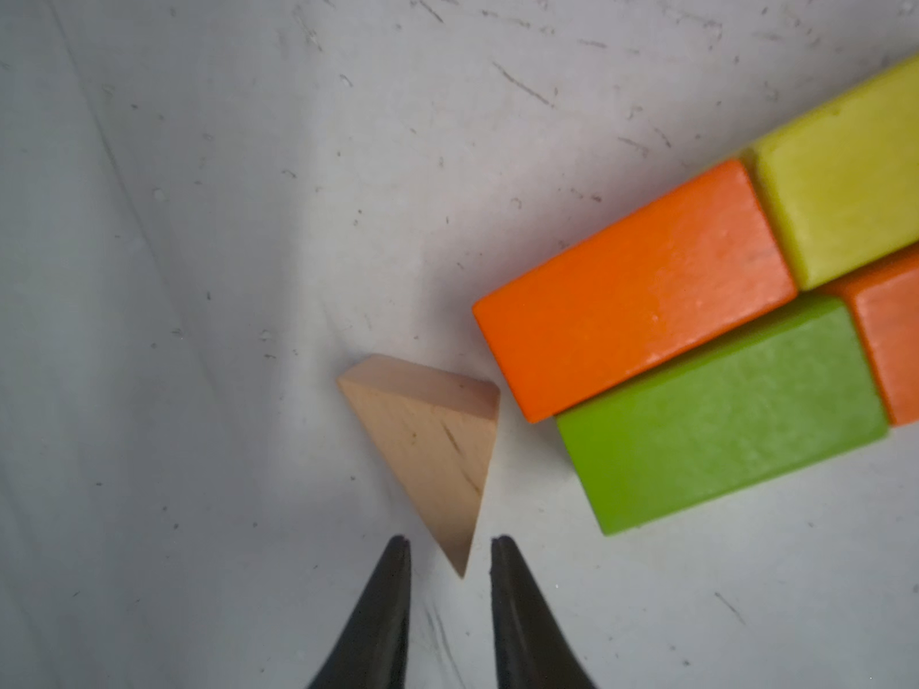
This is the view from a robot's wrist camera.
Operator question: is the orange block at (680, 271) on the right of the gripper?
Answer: yep
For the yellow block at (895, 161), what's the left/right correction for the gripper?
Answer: 8.1 cm right
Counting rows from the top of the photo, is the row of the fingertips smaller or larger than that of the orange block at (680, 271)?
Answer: larger
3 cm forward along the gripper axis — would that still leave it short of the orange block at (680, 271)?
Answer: nope
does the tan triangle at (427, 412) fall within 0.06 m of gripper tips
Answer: yep
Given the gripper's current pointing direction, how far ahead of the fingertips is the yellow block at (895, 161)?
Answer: approximately 1.5 cm
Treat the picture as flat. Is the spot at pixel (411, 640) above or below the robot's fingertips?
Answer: below
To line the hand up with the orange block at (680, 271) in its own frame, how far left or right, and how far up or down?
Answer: 4.6 cm right and 6.4 cm up
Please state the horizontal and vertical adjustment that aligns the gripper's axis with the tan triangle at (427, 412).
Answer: 0.7 cm left and 3.2 cm up
